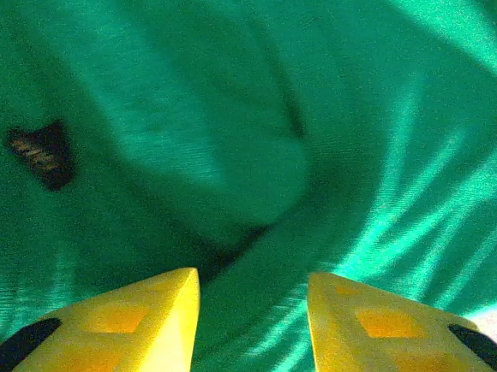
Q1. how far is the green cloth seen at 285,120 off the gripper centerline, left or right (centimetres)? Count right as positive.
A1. 1.0

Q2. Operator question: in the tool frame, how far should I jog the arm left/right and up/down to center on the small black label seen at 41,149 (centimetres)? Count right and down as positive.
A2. (-5.8, -3.6)

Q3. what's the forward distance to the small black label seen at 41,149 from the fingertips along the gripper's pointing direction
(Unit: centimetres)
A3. 1.4

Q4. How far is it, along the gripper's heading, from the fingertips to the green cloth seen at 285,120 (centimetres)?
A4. 3.9

